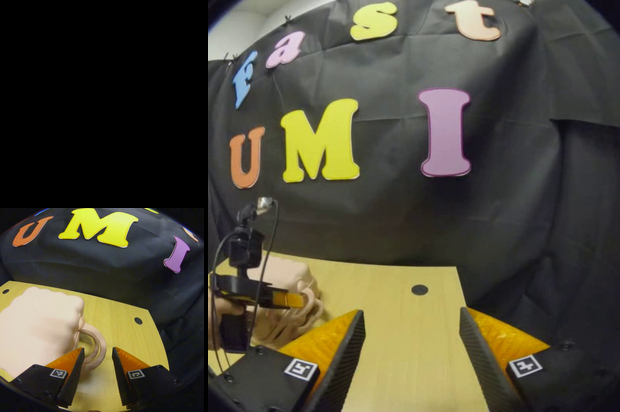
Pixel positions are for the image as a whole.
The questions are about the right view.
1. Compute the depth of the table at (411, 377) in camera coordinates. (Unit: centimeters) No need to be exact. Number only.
37
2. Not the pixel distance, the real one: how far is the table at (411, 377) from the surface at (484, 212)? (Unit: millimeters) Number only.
641
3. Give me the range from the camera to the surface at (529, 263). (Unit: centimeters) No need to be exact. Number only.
87
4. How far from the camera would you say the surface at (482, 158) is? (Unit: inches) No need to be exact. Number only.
30
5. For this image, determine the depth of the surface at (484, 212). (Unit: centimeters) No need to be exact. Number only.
81
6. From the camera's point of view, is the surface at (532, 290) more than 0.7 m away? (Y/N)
Y
